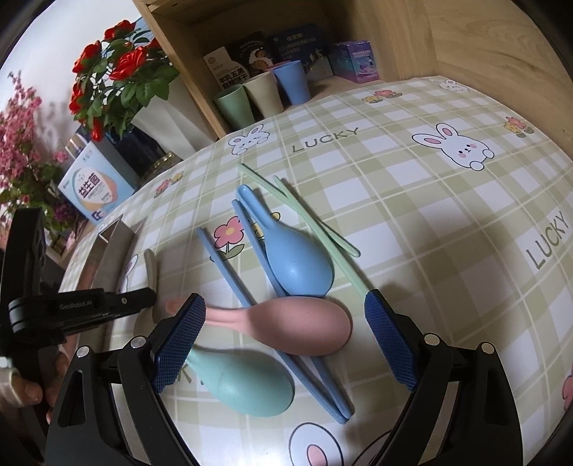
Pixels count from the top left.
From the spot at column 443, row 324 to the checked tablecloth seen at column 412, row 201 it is 4.0 in.
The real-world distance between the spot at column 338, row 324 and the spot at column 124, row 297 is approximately 6.8 in.
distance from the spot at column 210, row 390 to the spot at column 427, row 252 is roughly 6.8 in
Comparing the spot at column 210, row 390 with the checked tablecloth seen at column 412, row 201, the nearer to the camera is the spot at column 210, row 390.
